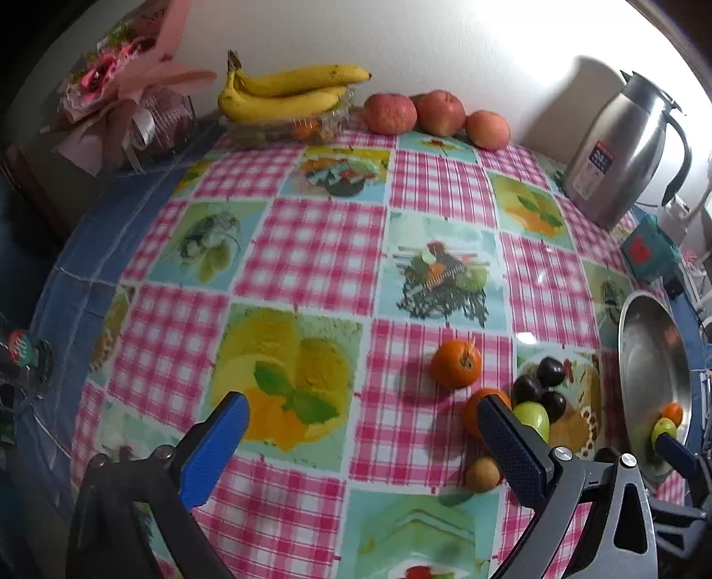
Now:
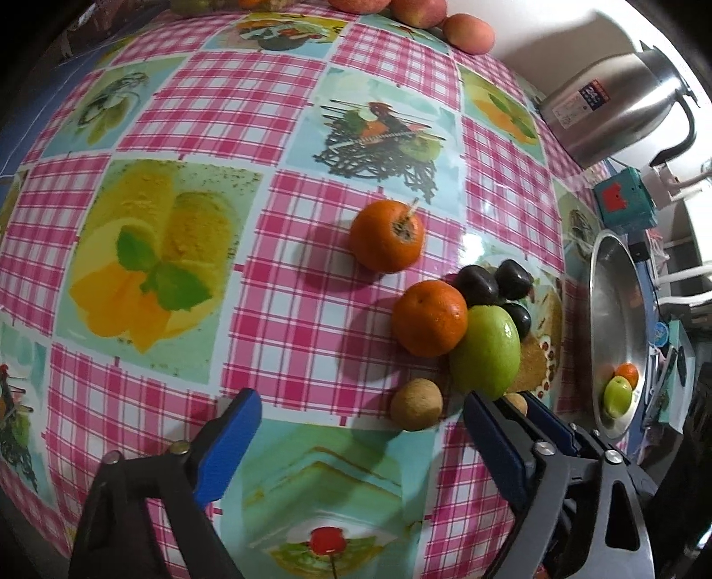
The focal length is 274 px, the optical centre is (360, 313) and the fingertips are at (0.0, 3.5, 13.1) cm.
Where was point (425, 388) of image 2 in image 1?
[488, 462]
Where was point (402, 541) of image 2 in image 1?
[473, 576]
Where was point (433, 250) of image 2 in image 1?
[489, 363]
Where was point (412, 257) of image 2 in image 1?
[474, 376]
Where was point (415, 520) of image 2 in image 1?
[485, 560]
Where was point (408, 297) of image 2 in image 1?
[473, 405]
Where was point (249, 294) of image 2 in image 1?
[366, 412]
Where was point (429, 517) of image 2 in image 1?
[495, 557]
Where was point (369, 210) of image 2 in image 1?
[442, 351]
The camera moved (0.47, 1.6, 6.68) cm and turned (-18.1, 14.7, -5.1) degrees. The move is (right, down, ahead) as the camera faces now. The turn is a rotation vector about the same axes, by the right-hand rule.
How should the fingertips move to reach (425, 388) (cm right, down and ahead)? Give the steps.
In image 1: (488, 462)
Lens distortion: too large to triangulate
Estimated depth: about 11.8 cm
Right of the camera: about 2.9 cm
Down from the camera: about 3.4 cm
From the fingertips = (right, down, depth) - fingertips = (2.9, 3.4, 11.8) - (0.0, 3.5, 13.1) = (2.9, -0.1, -1.3) cm
Is that point where the fingertips would close? maybe
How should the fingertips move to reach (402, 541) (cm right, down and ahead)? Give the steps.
In image 1: (473, 576)
Lens distortion: too large to triangulate
Estimated depth: about 11.7 cm
Right of the camera: about 2.4 cm
Down from the camera: about 13.2 cm
From the fingertips = (right, down, depth) - fingertips = (2.4, 13.2, 11.7) - (0.0, 3.5, 13.1) = (2.4, 9.7, -1.4) cm
Is that point where the fingertips would close? no
